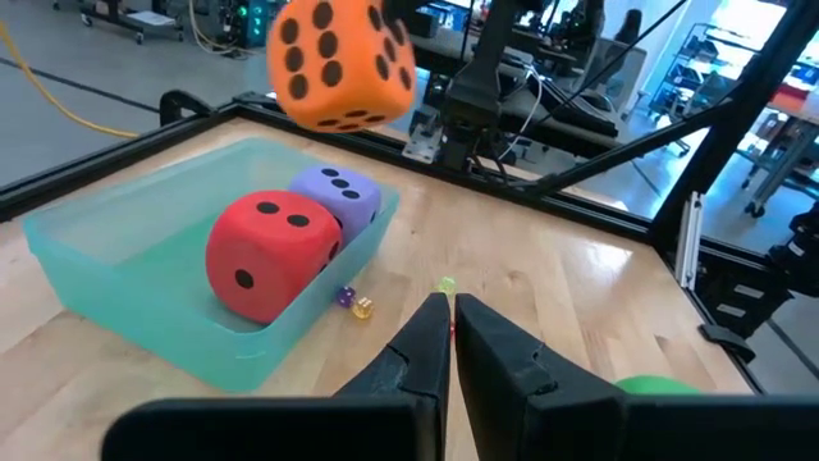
Input: Which way along the image's horizontal axis does the red die at (274,241) need to go to meet the teal tray at (118,241)? Reply with left or right.
Output: Left.
Input: Does the width of the red die at (274,241) fall short of 13cm?
Output: Yep.
